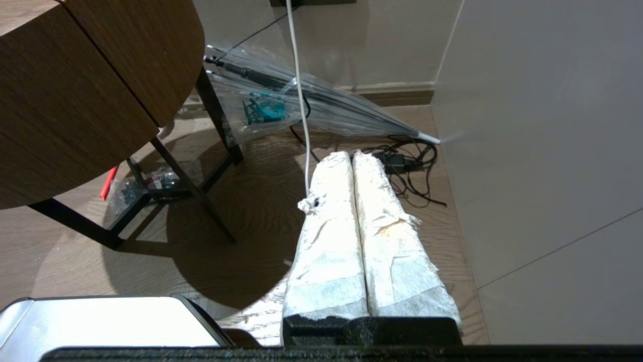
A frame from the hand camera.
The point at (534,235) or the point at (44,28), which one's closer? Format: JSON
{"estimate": "point at (44,28)"}
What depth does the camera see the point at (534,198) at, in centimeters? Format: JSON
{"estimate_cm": 43}
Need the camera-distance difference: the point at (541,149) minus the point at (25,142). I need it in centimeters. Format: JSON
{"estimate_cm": 12}
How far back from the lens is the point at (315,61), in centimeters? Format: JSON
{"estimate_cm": 77}
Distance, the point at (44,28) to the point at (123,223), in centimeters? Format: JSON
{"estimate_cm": 61}
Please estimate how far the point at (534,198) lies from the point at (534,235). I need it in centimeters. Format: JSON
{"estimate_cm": 5}
